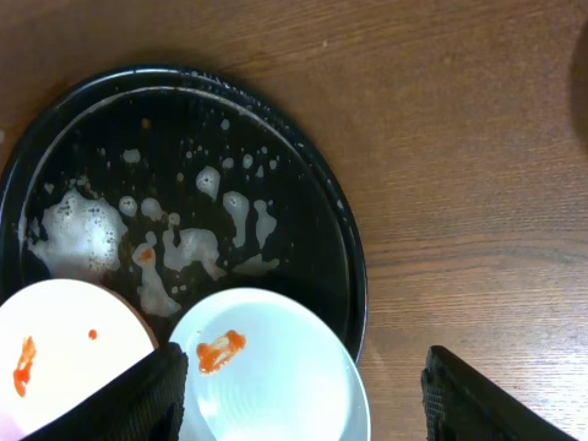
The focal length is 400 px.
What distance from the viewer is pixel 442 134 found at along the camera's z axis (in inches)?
11.18

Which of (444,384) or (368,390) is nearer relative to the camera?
(444,384)

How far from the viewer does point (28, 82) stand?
37.9cm

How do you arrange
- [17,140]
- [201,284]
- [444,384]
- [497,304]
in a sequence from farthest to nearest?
1. [17,140]
2. [201,284]
3. [497,304]
4. [444,384]

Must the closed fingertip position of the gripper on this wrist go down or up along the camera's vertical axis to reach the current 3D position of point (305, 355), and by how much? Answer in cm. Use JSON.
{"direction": "down", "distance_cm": 7.4}

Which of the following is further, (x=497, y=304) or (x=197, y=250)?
(x=197, y=250)

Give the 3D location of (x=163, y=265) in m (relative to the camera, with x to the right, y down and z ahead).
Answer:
(-0.117, 0.040, 0.358)

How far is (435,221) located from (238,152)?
163 millimetres

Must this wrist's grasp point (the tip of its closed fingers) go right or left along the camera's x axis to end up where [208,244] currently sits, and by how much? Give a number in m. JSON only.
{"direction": "left", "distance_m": 0.074}

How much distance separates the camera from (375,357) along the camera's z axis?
0.318 meters

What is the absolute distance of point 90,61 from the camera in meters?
0.358

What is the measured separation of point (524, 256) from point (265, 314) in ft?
0.660

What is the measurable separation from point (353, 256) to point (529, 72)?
0.176 m

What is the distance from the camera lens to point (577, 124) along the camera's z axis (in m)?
0.259

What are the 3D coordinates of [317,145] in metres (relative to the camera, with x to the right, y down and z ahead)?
(0.019, -0.059, 0.311)

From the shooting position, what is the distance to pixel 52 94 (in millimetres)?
374

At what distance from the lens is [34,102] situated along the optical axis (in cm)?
38.0

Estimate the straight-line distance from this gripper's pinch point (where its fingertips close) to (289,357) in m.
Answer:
0.243

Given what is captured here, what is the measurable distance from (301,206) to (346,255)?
5.2cm

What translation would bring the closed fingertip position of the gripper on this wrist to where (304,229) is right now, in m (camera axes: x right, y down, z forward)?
(0.007, -0.027, 0.222)

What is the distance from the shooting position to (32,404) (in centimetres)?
41.0

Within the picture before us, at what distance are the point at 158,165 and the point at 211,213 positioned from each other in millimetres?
64

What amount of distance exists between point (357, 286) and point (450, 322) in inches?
2.97

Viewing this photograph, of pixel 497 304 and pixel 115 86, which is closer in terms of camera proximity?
pixel 497 304

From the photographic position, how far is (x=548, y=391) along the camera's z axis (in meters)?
0.285

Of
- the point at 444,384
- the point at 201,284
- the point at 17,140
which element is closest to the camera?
the point at 444,384

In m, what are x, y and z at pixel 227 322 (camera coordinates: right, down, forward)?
(-0.057, 0.087, 0.341)
